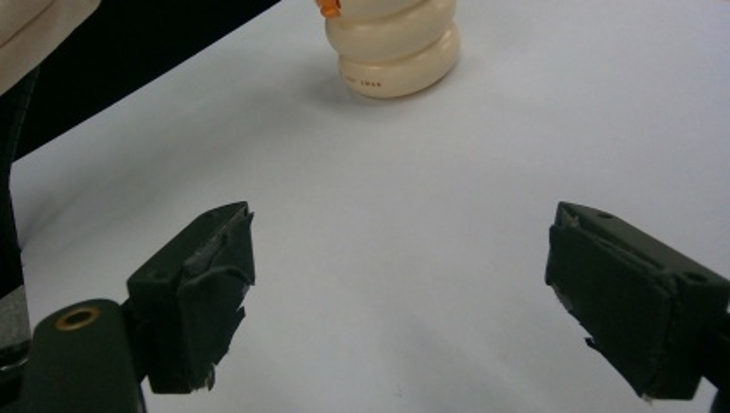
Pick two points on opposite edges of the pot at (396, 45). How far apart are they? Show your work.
True size ≈ 9.8 cm
Edges: (334, 49), (458, 49)
Size in pixels = 458 - 334 = 124 px
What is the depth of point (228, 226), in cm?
8.8
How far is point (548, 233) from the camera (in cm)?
19.1
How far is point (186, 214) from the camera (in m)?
0.281
